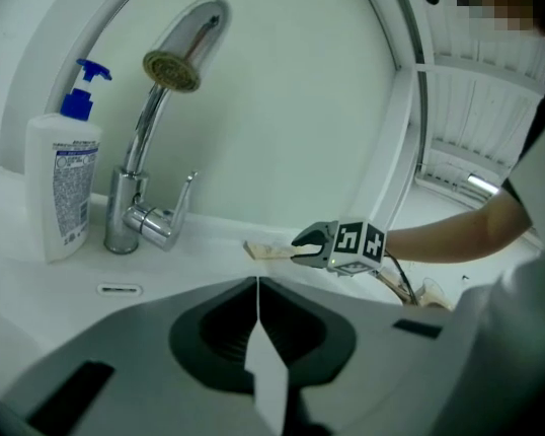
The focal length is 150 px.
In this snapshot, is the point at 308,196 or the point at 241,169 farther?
the point at 308,196

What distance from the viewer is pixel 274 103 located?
0.39m

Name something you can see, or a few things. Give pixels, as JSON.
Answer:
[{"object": "blue-topped pump bottle", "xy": [63, 192]}]

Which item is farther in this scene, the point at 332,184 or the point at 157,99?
the point at 332,184

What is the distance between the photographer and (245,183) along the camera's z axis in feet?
1.50

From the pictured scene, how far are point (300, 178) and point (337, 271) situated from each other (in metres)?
0.44

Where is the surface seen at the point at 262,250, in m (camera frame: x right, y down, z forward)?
(-0.023, 0.080, 0.367)

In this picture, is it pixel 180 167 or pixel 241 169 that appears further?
pixel 241 169

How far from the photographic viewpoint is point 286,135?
47.1 centimetres

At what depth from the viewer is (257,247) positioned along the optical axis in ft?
1.19

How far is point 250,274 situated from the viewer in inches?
11.27

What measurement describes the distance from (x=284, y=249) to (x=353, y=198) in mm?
942

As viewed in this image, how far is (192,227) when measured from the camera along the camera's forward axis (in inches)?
10.50

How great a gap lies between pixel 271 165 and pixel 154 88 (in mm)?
421

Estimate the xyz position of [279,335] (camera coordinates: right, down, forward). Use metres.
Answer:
(0.005, 0.074, 0.085)

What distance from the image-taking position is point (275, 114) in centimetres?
40.8

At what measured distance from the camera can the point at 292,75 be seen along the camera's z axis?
1.222 ft

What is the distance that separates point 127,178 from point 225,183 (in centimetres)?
30.5
